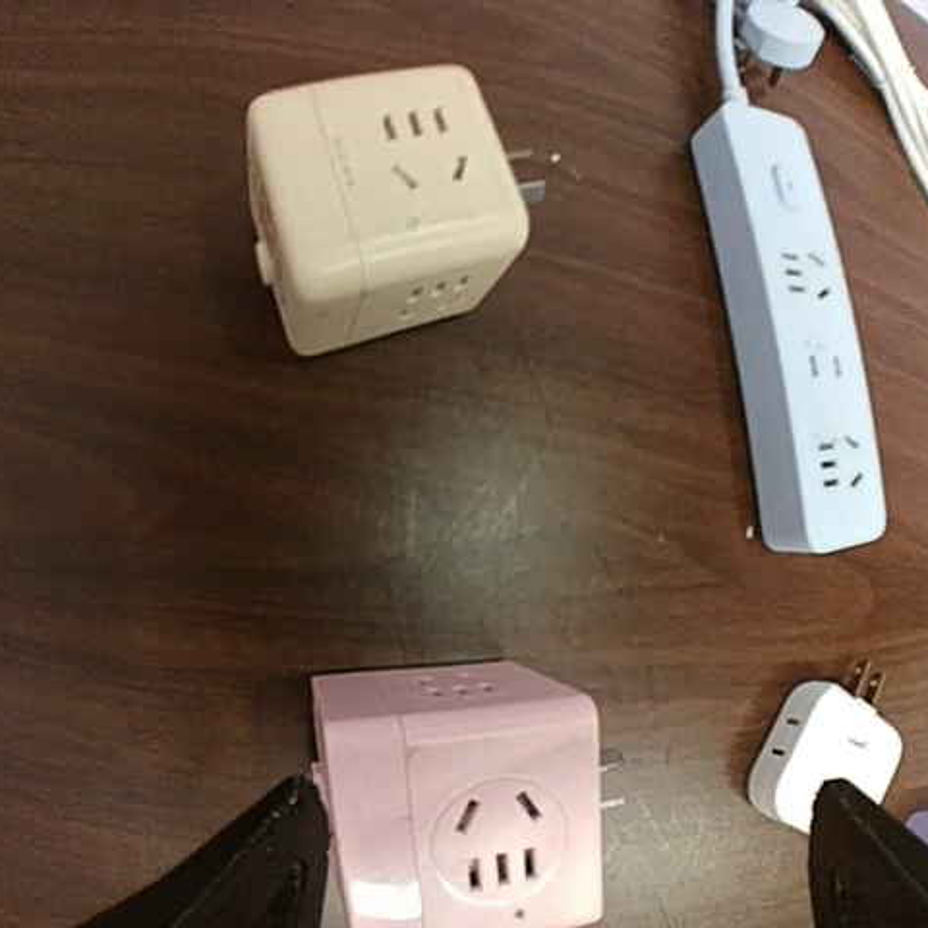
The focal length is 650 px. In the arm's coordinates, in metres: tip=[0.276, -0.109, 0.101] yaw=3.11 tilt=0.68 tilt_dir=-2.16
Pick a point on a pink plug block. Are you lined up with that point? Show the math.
Pink plug block: at (457, 774)
Going straight down, the gripper lands at: (498, 760)
Gap right in the image ≈ -0.009 m
Gap up in the image ≈ -0.002 m
Image right, in the arm's axes = (cos(yaw), sin(yaw)) = (cos(3.11), sin(3.11)) = (-1.000, 0.032)
Image up, in the arm's axes = (-sin(yaw), cos(yaw)) = (-0.032, -1.000)
Move = gap right × image right + gap up × image up = -0.009 × (-1.000, 0.032) + (-0.002) × (-0.032, -1.000) = (0.009, 0.002) m
Goal = tip + move = (0.276, -0.109) + (0.009, 0.002) = (0.285, -0.107) m
Distance to move = √(0.009² + 0.002²) = 0.009 m
Lined up (within 0.02 m)? 0.009 < 0.02, so yes
